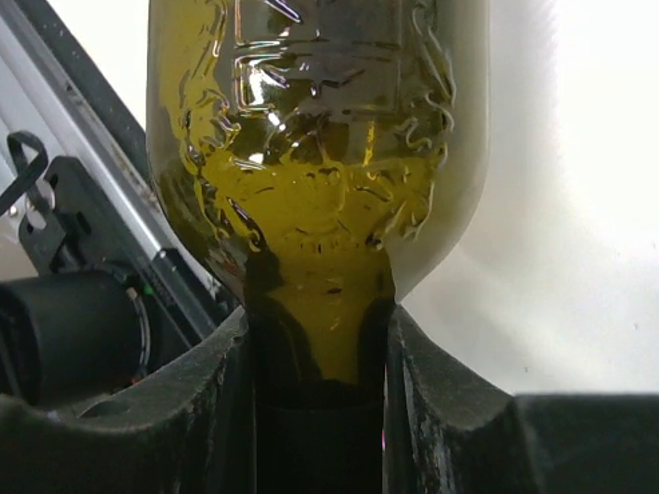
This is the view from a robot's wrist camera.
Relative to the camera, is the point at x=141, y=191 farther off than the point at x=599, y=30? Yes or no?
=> Yes.
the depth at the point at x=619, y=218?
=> 159 mm.
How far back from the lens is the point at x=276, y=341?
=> 104 mm.
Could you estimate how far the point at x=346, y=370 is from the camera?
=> 104 mm.
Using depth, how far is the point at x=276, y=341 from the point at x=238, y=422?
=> 17 mm.
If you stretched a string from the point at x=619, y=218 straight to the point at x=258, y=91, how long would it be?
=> 126 mm.
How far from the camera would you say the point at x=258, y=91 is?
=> 87 mm.
